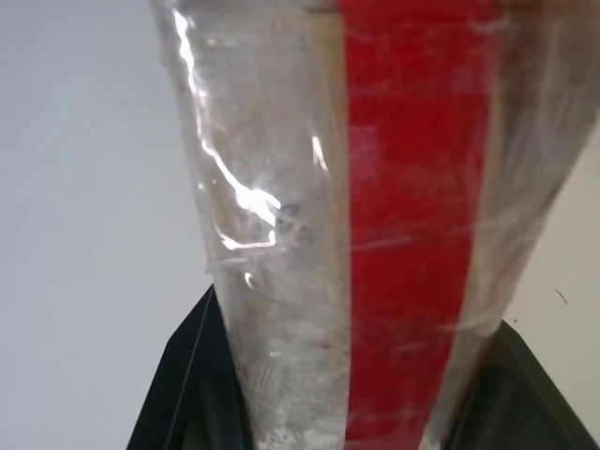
If I'm looking through this camera, how far away is pixel 179,371? 0.063 m.
What's the z-distance of pixel 228,334 from the camera? 0.069 m.
Need depth of pixel 234,402 from the camera. 0.064 m.
What's the length of the vector from pixel 412,428 to pixel 226,401? 0.034 m.
